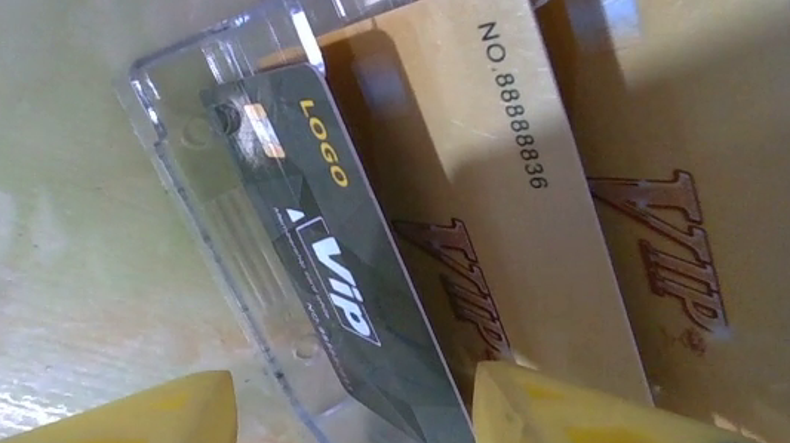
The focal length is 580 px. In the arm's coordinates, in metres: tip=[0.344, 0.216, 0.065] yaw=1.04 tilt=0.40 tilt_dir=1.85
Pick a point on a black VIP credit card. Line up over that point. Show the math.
Black VIP credit card: pixel (337, 292)
Where the gripper would land: (303, 305)
Gap right in the image: about 0.005 m
Gap up in the image: about 0.007 m
Image right, in the arm's axes = (cos(yaw), sin(yaw)) = (cos(1.04), sin(1.04)) = (0.506, 0.862)
Image up, in the arm's axes = (-sin(yaw), cos(yaw)) = (-0.862, 0.506)
Move = gap right * image right + gap up * image up = 0.005 * (0.506, 0.862) + 0.007 * (-0.862, 0.506) = (-0.004, 0.008) m
Target = tip + move = (0.344, 0.216) + (-0.004, 0.008) = (0.340, 0.224) m
Distance to move = sqrt((-0.004)^2 + 0.008^2) = 0.009 m
Lined up already (within 0.02 m)? 0.009 < 0.02, so yes
